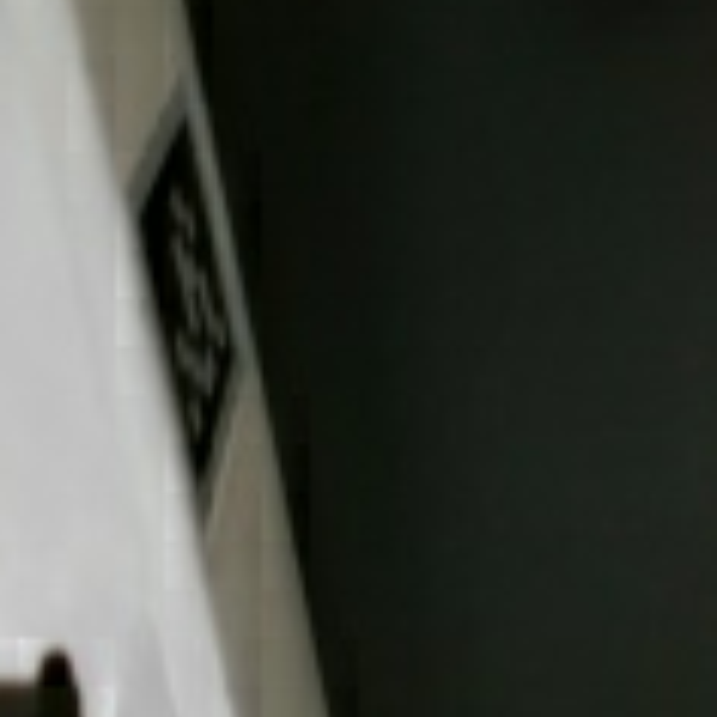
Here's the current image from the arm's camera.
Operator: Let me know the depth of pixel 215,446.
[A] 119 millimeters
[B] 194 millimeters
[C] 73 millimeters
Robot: A
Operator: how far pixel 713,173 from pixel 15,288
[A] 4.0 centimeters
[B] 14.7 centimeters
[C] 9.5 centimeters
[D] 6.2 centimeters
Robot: C
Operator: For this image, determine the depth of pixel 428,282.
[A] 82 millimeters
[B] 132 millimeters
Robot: B
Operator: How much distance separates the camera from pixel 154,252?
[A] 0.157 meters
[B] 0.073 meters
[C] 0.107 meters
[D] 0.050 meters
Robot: C
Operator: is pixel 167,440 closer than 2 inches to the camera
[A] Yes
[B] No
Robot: B
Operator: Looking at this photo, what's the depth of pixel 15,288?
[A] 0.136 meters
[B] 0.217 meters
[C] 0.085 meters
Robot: A
